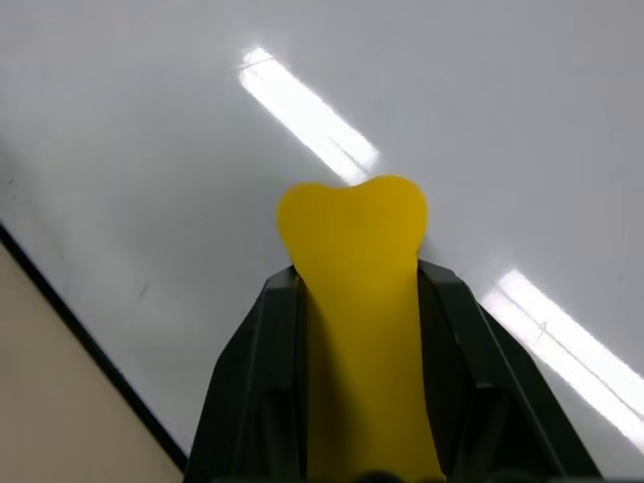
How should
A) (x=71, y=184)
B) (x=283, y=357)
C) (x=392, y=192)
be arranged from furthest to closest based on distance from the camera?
(x=71, y=184)
(x=392, y=192)
(x=283, y=357)

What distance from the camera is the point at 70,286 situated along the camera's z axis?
12.0cm

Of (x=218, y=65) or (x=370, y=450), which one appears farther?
(x=218, y=65)

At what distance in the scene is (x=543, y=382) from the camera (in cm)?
6.4

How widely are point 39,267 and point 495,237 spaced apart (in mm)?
136

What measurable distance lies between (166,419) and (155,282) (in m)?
0.039

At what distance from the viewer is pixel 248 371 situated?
0.213 ft

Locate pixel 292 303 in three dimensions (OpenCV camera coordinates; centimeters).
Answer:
(-0.5, 1.2, 7.6)

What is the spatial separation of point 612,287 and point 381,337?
6.7 centimetres

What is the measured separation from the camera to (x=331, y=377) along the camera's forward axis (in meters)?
0.084

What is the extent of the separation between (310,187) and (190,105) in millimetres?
64

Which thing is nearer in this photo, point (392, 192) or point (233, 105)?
point (392, 192)

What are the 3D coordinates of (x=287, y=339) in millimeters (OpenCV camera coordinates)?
(-5, 17, 68)

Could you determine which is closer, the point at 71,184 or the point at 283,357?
the point at 283,357

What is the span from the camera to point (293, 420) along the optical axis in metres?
0.063

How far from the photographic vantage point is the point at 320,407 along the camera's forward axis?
0.274 ft

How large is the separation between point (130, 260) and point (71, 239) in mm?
21

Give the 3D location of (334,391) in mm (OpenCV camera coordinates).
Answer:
(4, 32, 83)

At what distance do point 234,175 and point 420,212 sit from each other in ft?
0.199

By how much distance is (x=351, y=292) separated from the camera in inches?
3.40

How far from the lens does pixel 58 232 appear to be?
123 mm

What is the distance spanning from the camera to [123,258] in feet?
0.397

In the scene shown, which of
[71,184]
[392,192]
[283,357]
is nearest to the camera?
[283,357]
